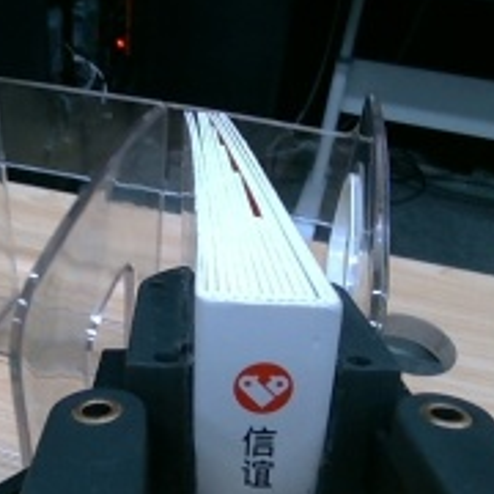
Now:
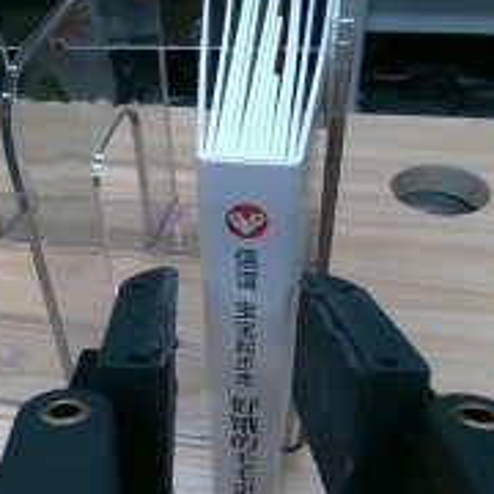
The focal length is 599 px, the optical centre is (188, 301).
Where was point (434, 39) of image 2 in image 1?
[402, 127]
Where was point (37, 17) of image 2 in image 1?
[42, 145]
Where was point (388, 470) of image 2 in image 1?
on the gripper
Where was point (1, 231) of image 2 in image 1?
out of view
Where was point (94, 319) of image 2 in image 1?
hidden
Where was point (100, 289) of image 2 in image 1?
hidden
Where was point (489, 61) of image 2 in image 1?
[450, 154]
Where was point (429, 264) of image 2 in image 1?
hidden
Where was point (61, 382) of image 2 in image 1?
out of view
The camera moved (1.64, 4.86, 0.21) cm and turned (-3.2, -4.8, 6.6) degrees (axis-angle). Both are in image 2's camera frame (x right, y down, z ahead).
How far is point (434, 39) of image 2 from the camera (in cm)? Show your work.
Same point in image 1: (402, 127)
Lens distortion: small
Corrected for the turn = (402, 127) rotated by (3.2, 4.8, -6.6) degrees = (440, 56)
Shift in y = 56 - 39 = 17 px
Pixels from centre = 56 - 301 = -245 px
Depth = (focal length × move down - pixels from centre × move ahead) / shift = (599 × 4.86 - (-245) × 0.21) / 17 = (2911.14 - (-51.45)) / 17 = 2962.59 / 17 = 174.3 cm
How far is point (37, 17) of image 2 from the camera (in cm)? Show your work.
Same point in image 1: (42, 145)
Lens distortion: small
Corrected for the turn = (42, 145) rotated by (3.2, 4.8, -6.6) degrees = (74, 127)
Shift in y = 127 - 17 = 110 px
Pixels from centre = 127 - 301 = -174 px
Depth = (focal length × move down - pixels from centre × move ahead) / shift = (599 × 4.86 - (-174) × 0.21) / 110 = (2911.14 - (-36.54)) / 110 = 2947.68 / 110 = 26.8 cm
